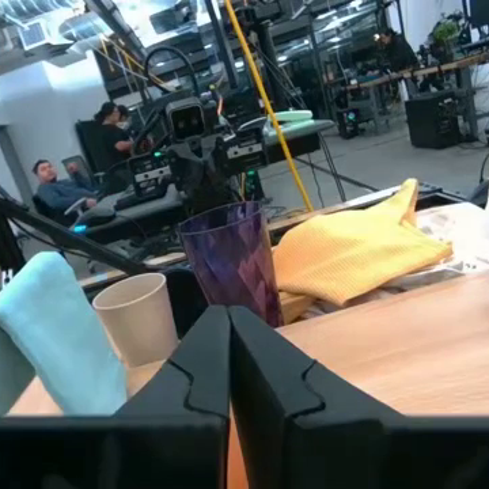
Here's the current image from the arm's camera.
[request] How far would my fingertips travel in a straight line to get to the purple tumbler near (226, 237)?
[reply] 29.5 cm
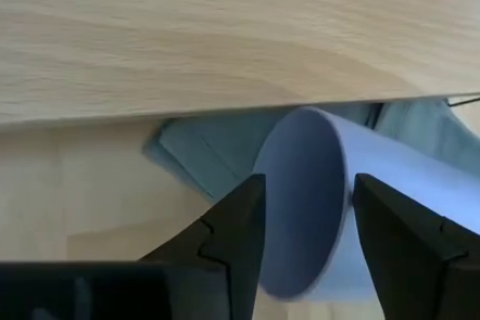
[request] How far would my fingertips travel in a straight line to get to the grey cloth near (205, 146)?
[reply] 7.7 cm
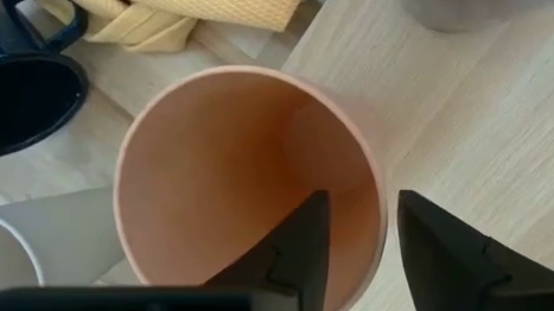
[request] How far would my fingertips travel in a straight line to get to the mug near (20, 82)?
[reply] 29.1 cm
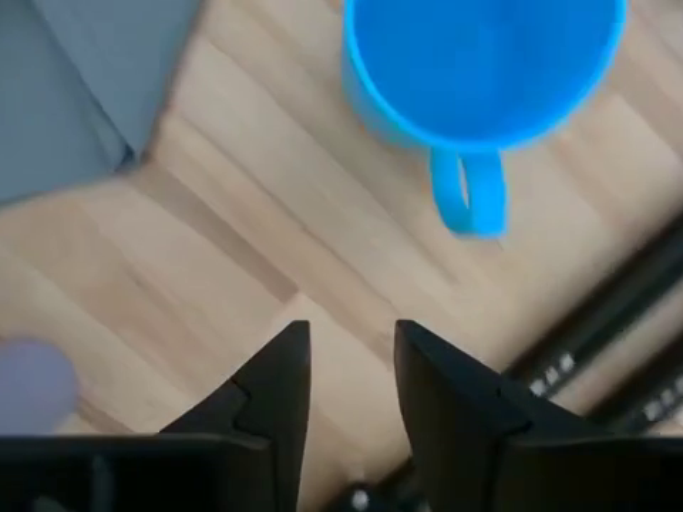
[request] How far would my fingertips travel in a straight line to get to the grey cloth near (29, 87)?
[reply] 21.9 cm
